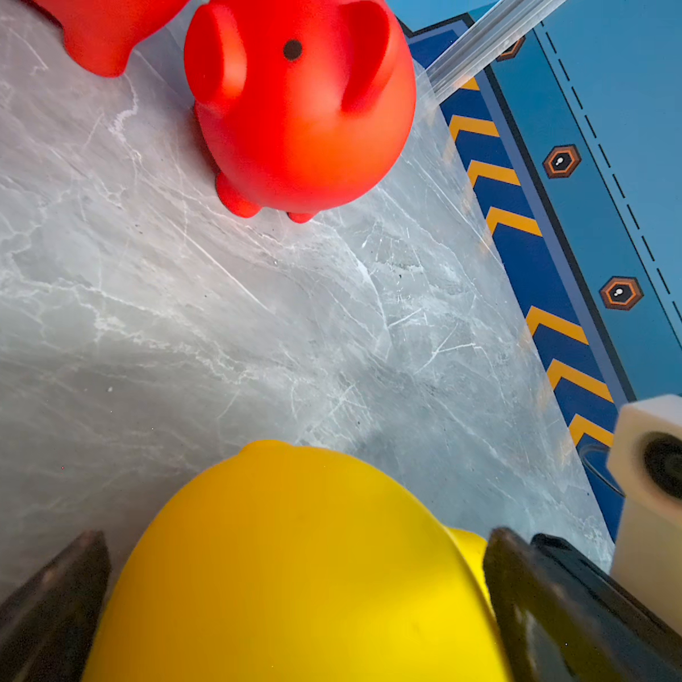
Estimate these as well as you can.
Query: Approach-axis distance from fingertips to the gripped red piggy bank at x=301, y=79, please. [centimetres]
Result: About 11.1cm
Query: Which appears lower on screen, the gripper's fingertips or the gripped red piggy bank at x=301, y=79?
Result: The gripper's fingertips
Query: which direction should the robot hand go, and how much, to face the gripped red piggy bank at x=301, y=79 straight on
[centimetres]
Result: Right by 0.1cm, up by 10.4cm
